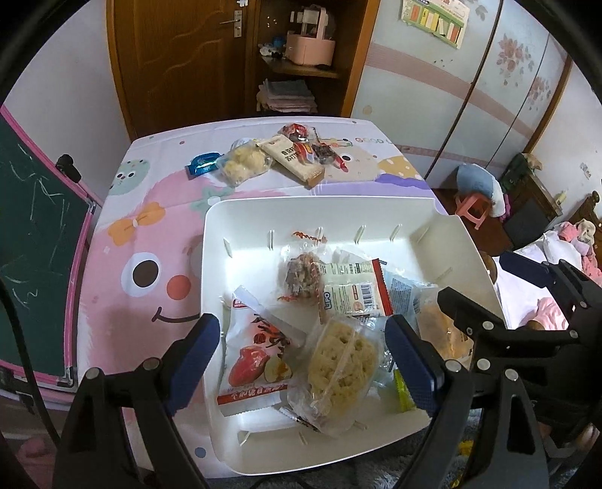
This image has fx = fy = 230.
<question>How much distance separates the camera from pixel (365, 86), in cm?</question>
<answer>77.7</answer>
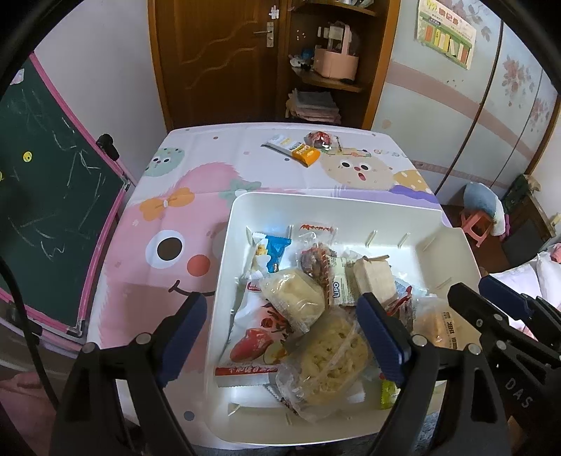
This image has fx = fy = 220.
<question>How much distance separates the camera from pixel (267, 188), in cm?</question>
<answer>36.9</answer>
